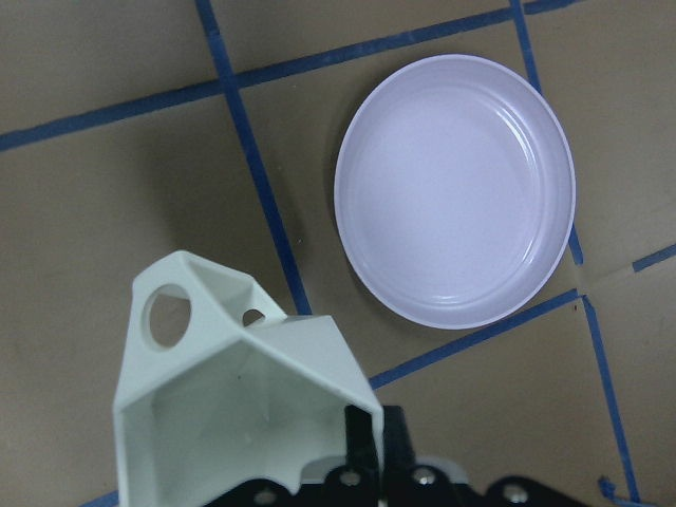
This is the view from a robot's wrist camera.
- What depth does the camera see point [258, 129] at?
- Measured from the camera, point [258, 129] is 34.3cm away.
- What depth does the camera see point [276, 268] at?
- Measured from the camera, point [276, 268] is 35.2cm away.
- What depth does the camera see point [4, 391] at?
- Measured from the camera, point [4, 391] is 30.6cm away.
